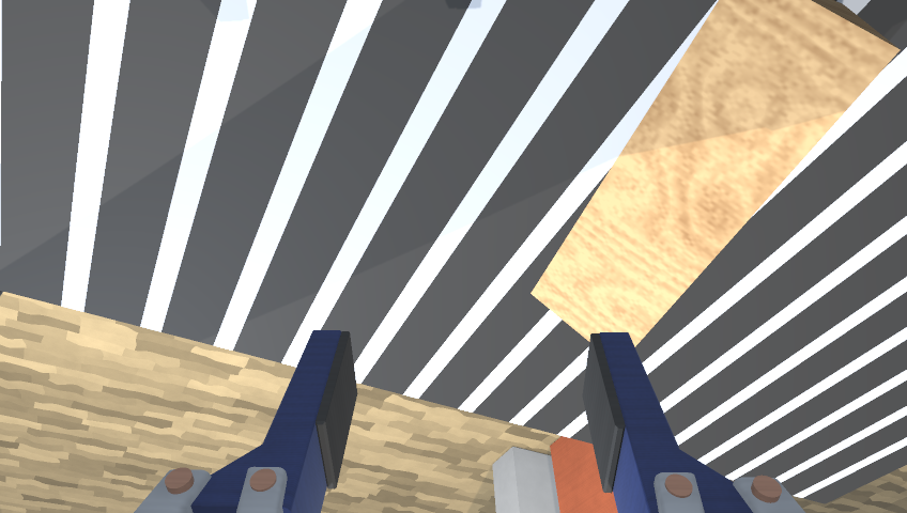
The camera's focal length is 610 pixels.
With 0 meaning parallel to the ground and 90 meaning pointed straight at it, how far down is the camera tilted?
46 deg.
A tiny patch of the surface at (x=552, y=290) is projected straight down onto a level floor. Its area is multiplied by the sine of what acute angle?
50 deg.
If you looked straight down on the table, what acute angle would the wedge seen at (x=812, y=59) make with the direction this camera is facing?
21 deg.
